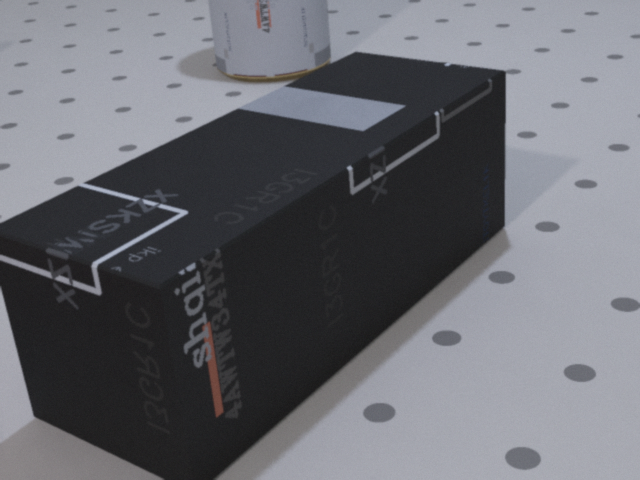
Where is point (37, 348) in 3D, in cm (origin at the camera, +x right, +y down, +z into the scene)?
(-8.4, 3.2, 29.3)

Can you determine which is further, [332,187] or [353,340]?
[353,340]

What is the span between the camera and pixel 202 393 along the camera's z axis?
0.266 meters

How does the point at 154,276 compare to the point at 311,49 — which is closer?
the point at 154,276

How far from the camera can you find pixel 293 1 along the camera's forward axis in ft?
1.915

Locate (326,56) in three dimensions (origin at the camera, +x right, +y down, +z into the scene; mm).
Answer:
(4, -115, 618)

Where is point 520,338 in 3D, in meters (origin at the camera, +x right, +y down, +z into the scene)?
(0.068, 0.033, 0.332)

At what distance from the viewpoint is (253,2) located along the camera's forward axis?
580 mm

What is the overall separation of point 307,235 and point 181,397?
6.2 centimetres

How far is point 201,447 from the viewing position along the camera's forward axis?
271 millimetres

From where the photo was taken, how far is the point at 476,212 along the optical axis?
0.381 m

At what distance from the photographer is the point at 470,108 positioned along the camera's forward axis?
0.358 meters

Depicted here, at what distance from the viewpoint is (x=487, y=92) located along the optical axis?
0.367 m

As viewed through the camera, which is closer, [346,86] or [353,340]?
[353,340]

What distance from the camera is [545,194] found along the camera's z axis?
432mm

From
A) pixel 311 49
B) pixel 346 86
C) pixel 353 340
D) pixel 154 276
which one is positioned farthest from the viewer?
pixel 311 49

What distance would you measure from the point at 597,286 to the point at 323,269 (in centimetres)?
11.5

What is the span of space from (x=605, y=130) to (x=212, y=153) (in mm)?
249

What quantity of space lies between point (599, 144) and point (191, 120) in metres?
0.223

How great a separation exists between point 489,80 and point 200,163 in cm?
12.0

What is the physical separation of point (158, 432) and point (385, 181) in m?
0.109

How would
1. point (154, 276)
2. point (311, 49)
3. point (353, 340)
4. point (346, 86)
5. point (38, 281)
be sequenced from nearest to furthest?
1. point (154, 276)
2. point (38, 281)
3. point (353, 340)
4. point (346, 86)
5. point (311, 49)

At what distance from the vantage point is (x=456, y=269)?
378 millimetres
